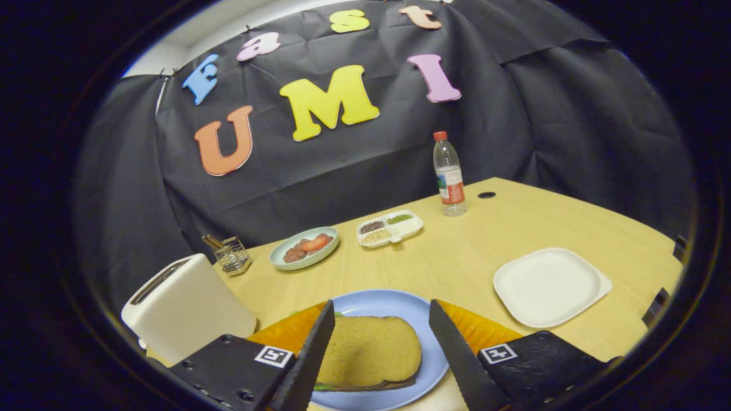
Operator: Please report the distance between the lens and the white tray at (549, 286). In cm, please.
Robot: 17.0
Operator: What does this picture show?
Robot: It shows your gripper over a sandwich on a blue plate, on a light wooden table with a toaster, other dishes and a bottle.
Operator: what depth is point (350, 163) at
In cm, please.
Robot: 79.8
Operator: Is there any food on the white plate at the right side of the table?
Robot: No, it's empty.
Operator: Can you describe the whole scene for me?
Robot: A light wooden table holds a white toaster, a blue plate with what looks like a sandwich, an empty white plate, a divided dish, a bowl of food and a plastic bottle with a red cap. Behind the table hangs a dark cloth with colorful letters spelling "Fast UMI". The two jaws of your gripper reach in from the bottom of the view.
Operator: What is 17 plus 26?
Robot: 17 plus 26 is 43.
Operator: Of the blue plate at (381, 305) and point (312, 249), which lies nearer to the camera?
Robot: blue plate at (381, 305)
